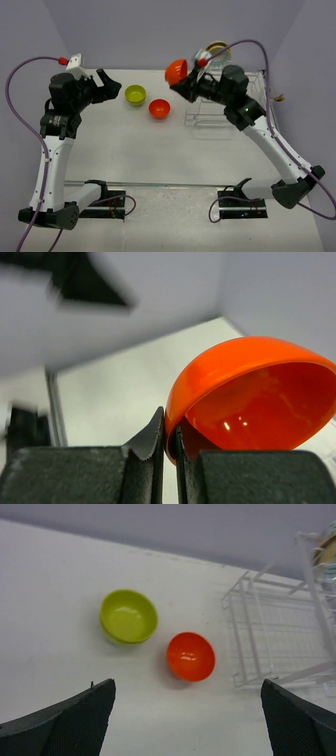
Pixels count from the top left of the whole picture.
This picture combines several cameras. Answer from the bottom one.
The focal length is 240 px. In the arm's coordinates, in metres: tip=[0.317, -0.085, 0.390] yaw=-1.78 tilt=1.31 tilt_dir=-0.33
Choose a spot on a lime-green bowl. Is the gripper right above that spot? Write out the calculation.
Lime-green bowl: pixel (129, 616)
Going straight down, the gripper lands at: (113, 744)
Offset right in the image ~ -0.009 m (measured parallel to the ground, though from here the point appears right of the landing spot)
Offset up in the image ~ 0.255 m
Image right, in the arm's axes = (cos(yaw), sin(yaw)) = (cos(-1.78), sin(-1.78)) = (-0.208, -0.978)
Image up, in the arm's axes = (-sin(yaw), cos(yaw)) = (0.978, -0.208)
Move = offset right * image right + offset up * image up = -0.009 * (-0.208, -0.978) + 0.255 * (0.978, -0.208) = (0.251, -0.044) m
Target = tip + move = (0.317, -0.085) + (0.251, -0.044) = (0.568, -0.129) m
Length of the move = sqrt(0.251**2 + (-0.044)**2) = 0.255 m
Lined up (within 0.02 m)? 0.255 >= 0.02, so no
